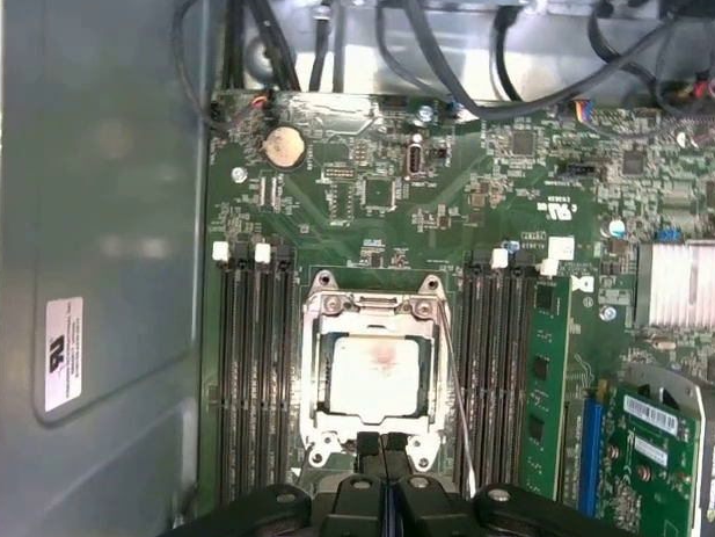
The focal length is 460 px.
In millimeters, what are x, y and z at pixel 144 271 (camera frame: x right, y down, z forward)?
(-82, 1, 176)

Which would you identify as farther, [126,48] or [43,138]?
[126,48]

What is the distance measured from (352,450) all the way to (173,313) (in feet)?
0.368

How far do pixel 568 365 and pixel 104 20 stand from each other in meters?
0.247

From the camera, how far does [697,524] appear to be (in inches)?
6.69

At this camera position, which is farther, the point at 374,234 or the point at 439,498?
the point at 374,234

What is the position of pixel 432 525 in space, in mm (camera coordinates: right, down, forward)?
(15, 52, 92)

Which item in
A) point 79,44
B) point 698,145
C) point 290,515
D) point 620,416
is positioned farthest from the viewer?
point 698,145

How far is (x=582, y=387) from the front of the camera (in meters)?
0.240

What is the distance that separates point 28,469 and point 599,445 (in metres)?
0.237

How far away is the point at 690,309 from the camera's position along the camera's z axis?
23.0 centimetres

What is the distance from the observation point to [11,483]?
108 millimetres

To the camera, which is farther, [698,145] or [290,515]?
[698,145]

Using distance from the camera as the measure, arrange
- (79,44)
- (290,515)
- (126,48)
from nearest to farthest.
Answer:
(290,515) < (79,44) < (126,48)

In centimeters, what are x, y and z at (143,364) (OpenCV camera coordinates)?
(-8.4, 3.8, 17.8)

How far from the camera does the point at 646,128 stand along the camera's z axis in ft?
0.779

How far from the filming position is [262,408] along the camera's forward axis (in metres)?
0.236

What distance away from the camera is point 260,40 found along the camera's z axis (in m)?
0.250

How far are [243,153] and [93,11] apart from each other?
10.8 centimetres

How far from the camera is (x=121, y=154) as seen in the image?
0.154 metres

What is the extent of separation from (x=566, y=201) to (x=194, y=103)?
7.38 inches

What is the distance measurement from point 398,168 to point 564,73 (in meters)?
0.108

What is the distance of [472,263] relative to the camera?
8.84 inches
